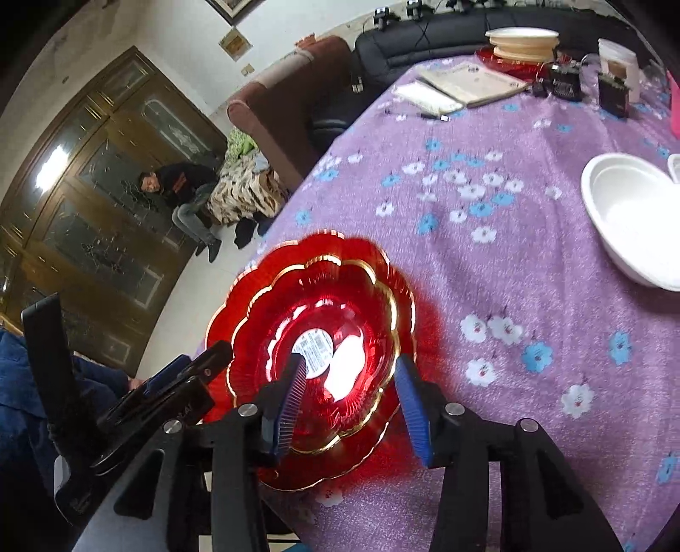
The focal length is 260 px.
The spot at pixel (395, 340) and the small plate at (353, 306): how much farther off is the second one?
6cm
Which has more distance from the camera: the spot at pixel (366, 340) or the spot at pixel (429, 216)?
the spot at pixel (429, 216)
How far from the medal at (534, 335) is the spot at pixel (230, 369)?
not in view
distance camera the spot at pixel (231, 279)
187cm
